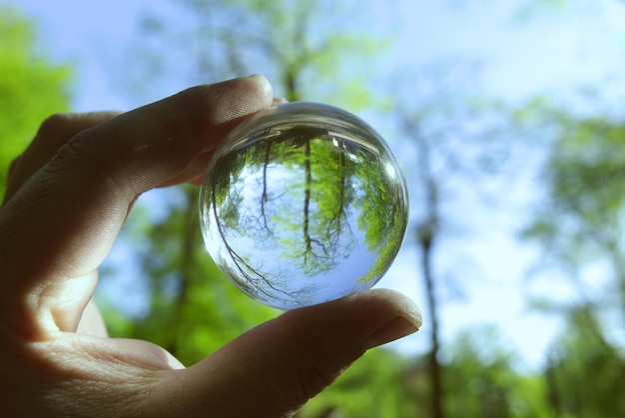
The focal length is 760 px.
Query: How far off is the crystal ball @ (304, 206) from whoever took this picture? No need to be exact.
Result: 21 cm.
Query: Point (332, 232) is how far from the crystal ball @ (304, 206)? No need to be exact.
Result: 1 cm.
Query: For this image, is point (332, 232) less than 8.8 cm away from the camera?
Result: No.
